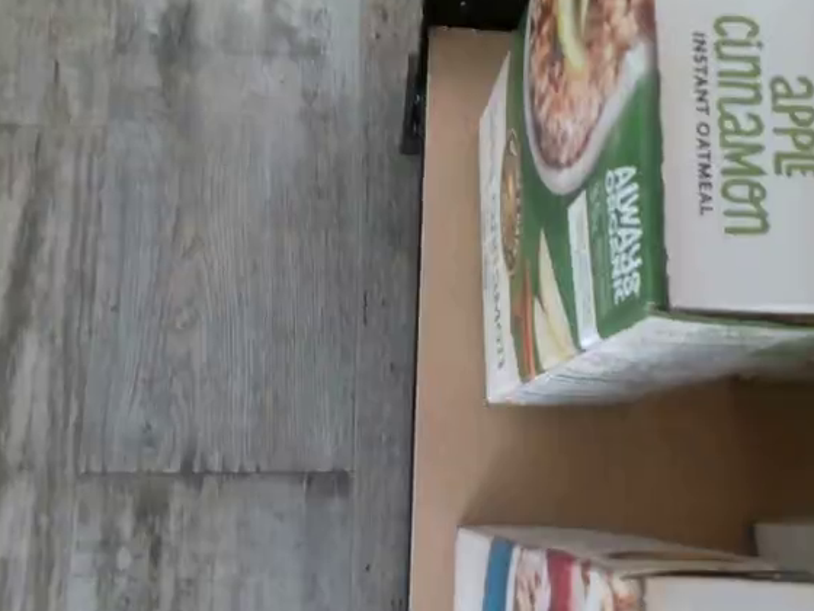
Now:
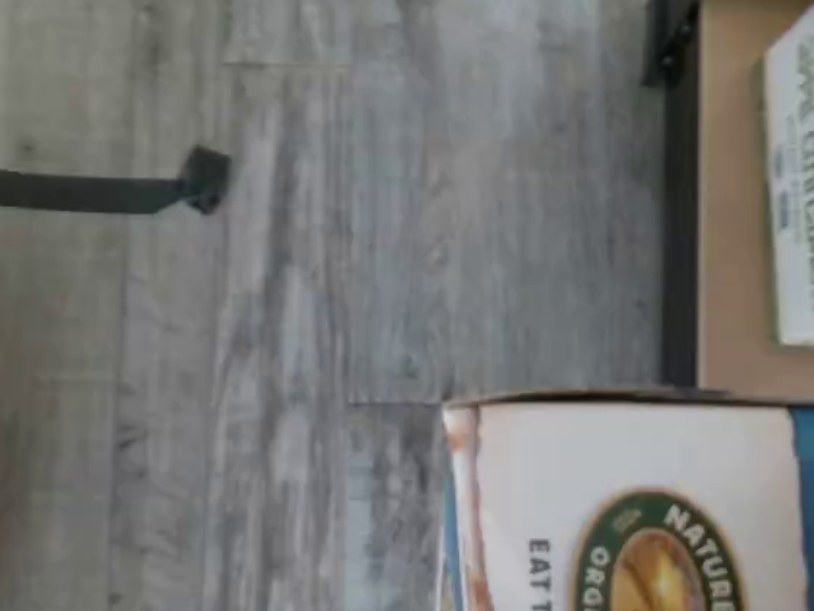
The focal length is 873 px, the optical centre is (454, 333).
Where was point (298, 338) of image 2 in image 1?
[30, 402]
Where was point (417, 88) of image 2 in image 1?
[174, 149]
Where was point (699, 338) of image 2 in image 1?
[416, 399]
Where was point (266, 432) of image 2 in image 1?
out of view
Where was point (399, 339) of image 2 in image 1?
[139, 404]
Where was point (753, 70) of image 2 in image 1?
[475, 138]
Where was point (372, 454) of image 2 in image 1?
[101, 527]
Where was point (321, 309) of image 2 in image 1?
[58, 371]
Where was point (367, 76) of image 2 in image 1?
[122, 136]
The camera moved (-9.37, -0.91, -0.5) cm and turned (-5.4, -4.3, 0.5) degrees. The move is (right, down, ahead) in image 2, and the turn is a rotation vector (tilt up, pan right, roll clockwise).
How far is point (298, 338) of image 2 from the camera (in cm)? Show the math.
Same point in image 1: (30, 402)
Lens distortion: small
Corrected for the turn = (30, 402) rotated by (5.4, 4.3, -0.5) degrees = (110, 322)
Shift in x = 110 - 298 = -188 px
Pixels from centre = 110 - 454 = -344 px
Depth = (focal length × move right - pixels from centre × move ahead) / shift = (873 × (-9.37) - (-344) × (-0.5)) / (-188) = (-8180.01 - 172) / (-188) = -8352.01 / (-188) = 44.4 cm
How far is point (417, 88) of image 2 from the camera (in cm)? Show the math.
Same point in image 1: (174, 149)
Lens distortion: small
Corrected for the turn = (174, 149) rotated by (5.4, 4.3, -0.5) degrees = (237, 68)
Shift in x = 237 - 417 = -180 px
Pixels from centre = 237 - 454 = -217 px
Depth = (focal length × move right - pixels from centre × move ahead) / shift = (873 × (-9.37) - (-217) × (-0.5)) / (-180) = (-8180.01 - 108.5) / (-180) = -8288.51 / (-180) = 46.0 cm
